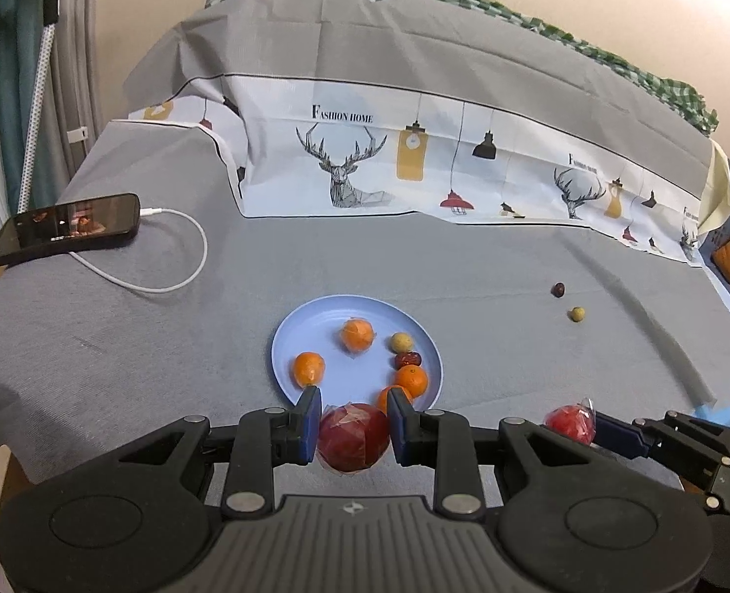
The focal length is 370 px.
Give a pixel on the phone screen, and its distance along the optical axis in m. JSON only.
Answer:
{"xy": [66, 227], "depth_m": 0.250}

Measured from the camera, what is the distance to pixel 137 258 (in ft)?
0.934

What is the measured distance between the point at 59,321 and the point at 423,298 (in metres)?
0.454

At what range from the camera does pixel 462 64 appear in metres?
0.627

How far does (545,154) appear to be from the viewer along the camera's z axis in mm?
739

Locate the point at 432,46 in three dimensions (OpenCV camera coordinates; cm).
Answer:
(13.8, -50.3, 60.4)

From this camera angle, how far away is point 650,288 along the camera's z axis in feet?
2.268

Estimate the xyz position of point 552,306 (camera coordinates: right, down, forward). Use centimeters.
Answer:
(32.5, 1.6, 57.6)

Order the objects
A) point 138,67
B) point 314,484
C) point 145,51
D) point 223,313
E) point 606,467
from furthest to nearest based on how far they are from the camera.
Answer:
point 145,51 > point 138,67 > point 223,313 > point 314,484 > point 606,467

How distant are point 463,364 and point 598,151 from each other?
72.1 cm

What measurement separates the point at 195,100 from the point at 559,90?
0.779 meters

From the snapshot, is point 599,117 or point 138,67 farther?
point 599,117

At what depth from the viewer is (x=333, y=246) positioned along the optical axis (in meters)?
0.583

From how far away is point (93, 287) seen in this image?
24.1 cm

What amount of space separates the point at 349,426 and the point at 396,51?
718 mm

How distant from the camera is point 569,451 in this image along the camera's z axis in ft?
0.245

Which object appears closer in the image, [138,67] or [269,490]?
[269,490]

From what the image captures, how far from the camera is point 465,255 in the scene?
628mm
